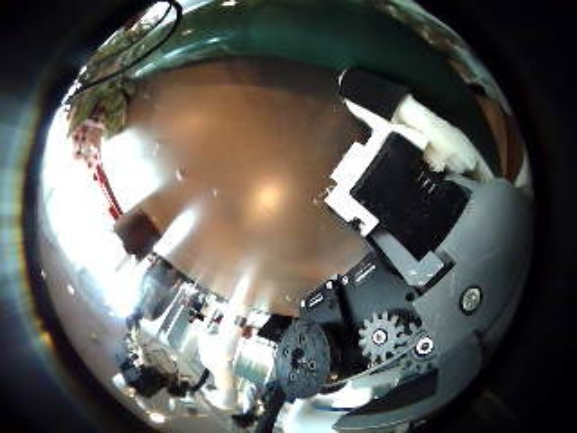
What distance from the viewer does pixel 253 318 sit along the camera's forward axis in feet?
10.566

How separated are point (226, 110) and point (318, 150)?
6.4 cm

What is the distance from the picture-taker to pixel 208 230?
162 mm

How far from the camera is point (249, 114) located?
6.9 centimetres

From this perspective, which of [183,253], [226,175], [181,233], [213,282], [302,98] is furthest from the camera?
[213,282]

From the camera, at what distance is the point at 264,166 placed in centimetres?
8.9

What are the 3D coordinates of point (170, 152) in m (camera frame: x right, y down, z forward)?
(-0.110, -0.059, 0.101)

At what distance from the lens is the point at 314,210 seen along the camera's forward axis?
0.100 m

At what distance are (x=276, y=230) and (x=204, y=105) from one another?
116 mm

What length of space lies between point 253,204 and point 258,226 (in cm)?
2.5

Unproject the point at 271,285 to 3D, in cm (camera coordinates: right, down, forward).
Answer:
(-2.2, 12.9, 22.2)

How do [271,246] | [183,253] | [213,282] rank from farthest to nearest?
[213,282] → [183,253] → [271,246]

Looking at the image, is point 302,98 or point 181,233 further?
point 181,233

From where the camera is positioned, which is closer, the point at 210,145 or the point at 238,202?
the point at 210,145

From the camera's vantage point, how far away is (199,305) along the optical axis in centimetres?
341.2

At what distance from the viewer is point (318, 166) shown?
0.079 metres

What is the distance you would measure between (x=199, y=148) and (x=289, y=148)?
0.242ft

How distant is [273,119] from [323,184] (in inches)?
1.99

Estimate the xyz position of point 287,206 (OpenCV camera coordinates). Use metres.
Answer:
(0.003, -0.005, 0.105)

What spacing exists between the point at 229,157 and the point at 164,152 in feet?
0.280

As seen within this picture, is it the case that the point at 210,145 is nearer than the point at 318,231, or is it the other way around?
the point at 210,145

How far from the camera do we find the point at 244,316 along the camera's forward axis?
44.5cm

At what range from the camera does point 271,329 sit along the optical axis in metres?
0.472
